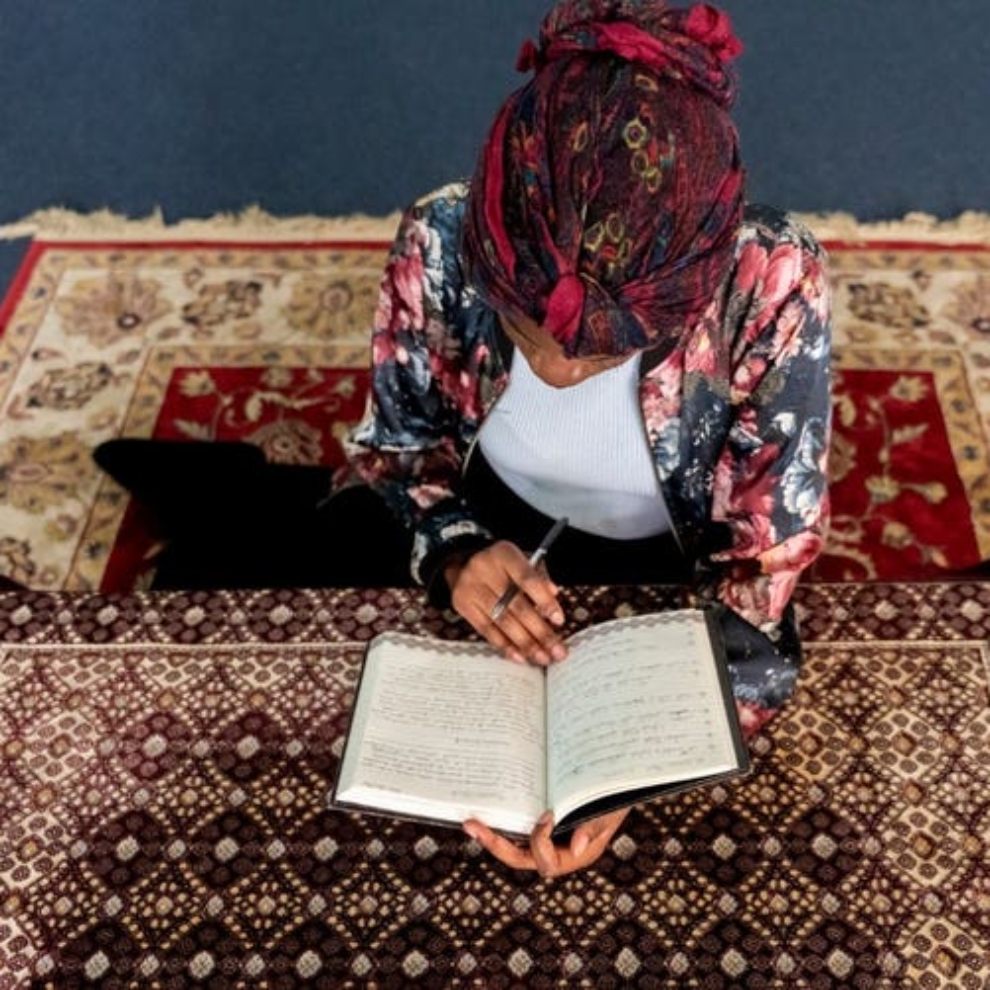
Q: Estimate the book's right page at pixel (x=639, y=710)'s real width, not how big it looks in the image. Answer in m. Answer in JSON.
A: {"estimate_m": 0.134}
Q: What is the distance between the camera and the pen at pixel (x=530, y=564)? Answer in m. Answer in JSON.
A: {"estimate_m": 1.210}
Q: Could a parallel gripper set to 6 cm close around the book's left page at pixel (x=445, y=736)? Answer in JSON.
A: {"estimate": false}
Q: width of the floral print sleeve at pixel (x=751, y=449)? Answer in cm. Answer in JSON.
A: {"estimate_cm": 14.0}
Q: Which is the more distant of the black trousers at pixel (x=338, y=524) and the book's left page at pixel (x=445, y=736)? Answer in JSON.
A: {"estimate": "black trousers"}
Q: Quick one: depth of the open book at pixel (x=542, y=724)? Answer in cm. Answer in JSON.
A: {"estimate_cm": 111.7}
